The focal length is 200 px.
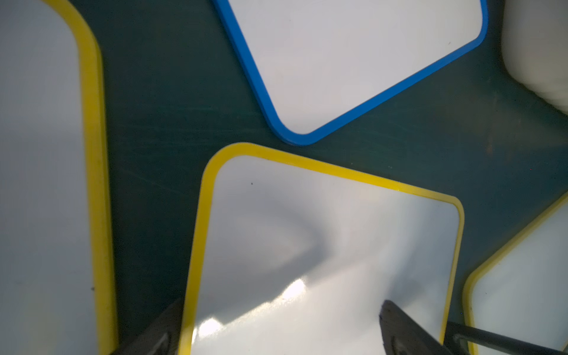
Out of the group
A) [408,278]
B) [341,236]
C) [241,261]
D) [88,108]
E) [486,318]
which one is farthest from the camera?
[486,318]

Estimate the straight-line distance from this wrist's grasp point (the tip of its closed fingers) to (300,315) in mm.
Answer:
31

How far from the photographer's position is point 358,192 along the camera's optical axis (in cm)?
12.6

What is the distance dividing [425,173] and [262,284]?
137 mm

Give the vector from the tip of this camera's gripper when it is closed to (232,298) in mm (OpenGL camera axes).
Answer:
(-25, -1, -6)

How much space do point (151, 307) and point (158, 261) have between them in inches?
0.78

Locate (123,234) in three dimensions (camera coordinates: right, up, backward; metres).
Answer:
(-0.066, -0.018, -0.083)

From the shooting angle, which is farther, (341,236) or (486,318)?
(486,318)

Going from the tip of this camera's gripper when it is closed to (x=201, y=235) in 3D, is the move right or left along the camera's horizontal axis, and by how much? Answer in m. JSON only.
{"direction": "left", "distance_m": 0.038}

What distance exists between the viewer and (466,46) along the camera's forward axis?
149 mm

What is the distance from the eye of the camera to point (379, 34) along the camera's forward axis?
0.120 metres

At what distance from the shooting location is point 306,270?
11.6 centimetres

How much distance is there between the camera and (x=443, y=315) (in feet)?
0.557

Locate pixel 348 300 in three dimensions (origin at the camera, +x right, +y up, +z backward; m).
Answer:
(0.044, -0.068, -0.130)

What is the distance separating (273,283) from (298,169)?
2.37 inches

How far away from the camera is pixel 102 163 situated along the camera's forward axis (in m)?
0.078

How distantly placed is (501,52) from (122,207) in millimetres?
290

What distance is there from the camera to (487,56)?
161 mm

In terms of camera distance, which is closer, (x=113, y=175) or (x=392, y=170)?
(x=113, y=175)

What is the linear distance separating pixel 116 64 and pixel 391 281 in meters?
0.192

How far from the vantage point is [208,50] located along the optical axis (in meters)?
0.089

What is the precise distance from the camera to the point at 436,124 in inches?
5.78

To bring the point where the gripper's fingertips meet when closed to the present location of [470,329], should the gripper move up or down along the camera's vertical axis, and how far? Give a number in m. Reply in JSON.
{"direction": "down", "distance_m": 0.061}

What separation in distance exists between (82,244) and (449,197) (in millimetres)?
229

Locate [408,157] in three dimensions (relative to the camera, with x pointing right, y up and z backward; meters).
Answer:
(0.090, 0.021, -0.140)

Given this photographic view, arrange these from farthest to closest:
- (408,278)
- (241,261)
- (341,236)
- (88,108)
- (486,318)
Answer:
(486,318) > (408,278) > (341,236) > (241,261) > (88,108)
